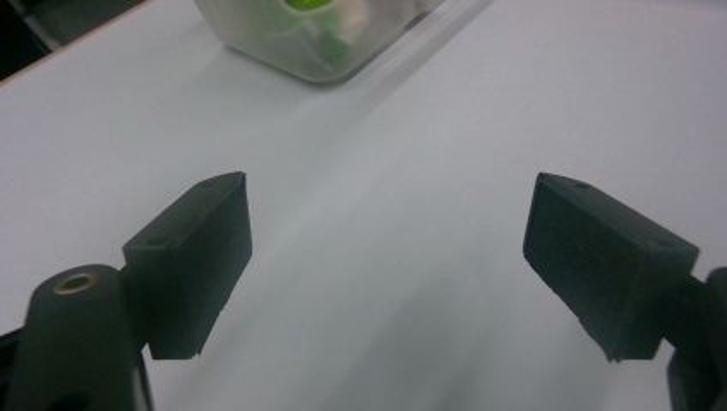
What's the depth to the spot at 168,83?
roughly 10.5 inches
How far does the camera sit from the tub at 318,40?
roughly 7.8 inches
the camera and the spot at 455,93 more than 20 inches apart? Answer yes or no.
no
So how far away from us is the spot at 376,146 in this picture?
roughly 7.6 inches
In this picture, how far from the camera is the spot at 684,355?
roughly 2.5 inches
